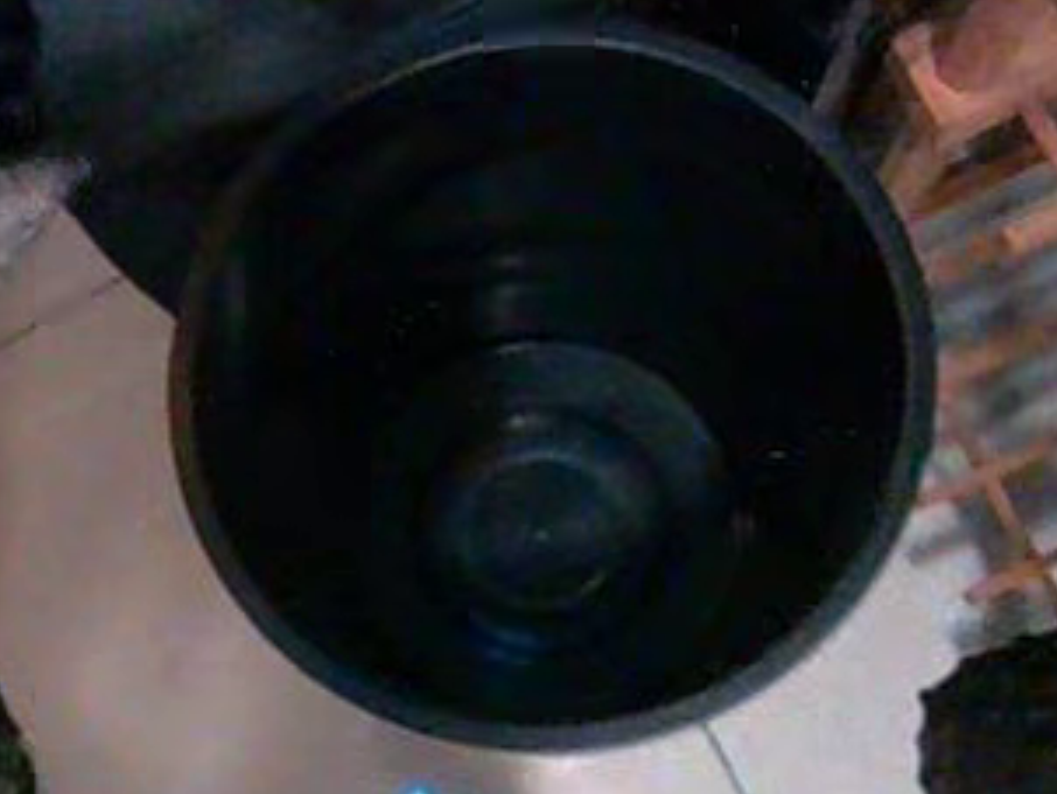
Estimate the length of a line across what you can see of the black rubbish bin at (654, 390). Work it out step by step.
Physical size ≈ 23.4 cm
Endpoints: (173, 390), (932, 390)
Size in the image = 932 − 173 = 759 px
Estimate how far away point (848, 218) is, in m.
0.44
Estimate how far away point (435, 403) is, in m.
0.64
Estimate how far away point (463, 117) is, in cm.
49.2
